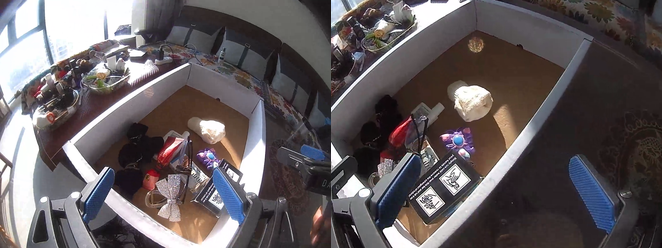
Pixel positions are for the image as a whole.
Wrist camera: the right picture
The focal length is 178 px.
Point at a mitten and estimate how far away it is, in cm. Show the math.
Position in the image: (473, 102)
Opposite edges: (454, 106), (486, 90)
Size in pixels = √((486 - 454)² + (106 - 90)²) = 36 px
Physical size ≈ 6.4 cm
Distance from the camera = focal length × physical size / size in pixels = 178 × 6.4 / 36 = 31.6 cm
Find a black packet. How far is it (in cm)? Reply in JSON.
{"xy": [444, 189], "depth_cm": 20.6}
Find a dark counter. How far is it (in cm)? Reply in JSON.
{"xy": [577, 113], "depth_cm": 31.1}
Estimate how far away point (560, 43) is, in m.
0.331
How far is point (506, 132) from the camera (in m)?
0.299
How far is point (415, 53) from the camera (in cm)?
36.4
